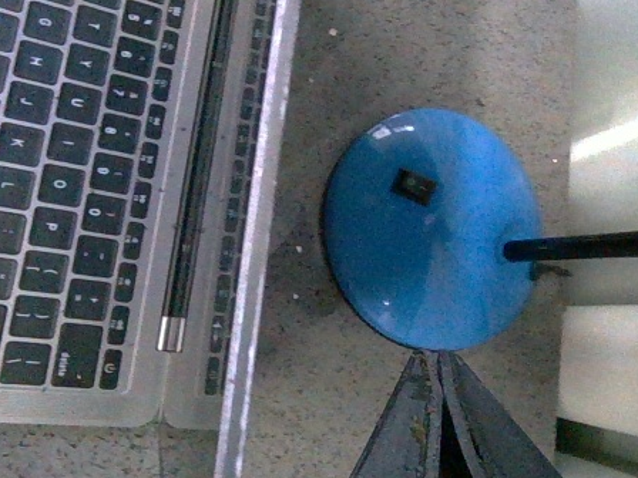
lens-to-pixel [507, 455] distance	0.070 m
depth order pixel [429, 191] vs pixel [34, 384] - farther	pixel [429, 191]
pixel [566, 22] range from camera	0.391 m
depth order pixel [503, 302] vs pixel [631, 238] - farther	pixel [503, 302]
